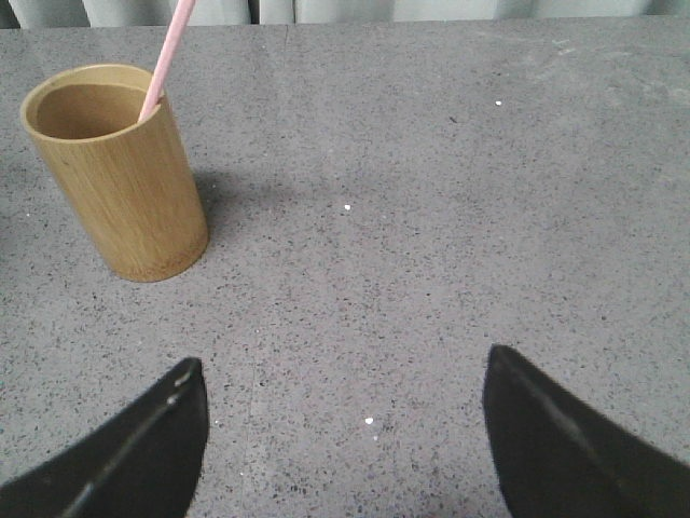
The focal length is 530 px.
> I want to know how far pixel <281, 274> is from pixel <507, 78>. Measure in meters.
Somewhere around 0.333 meters.
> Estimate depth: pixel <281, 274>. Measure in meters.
About 0.391 meters.
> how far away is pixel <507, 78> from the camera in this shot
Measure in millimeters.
It's 554 millimeters away.
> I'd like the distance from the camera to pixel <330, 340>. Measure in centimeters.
Estimated at 35.5 centimeters.
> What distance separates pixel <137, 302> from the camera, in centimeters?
Roughly 37.5 centimeters from the viewpoint.
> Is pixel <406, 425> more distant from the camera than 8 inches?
Yes.
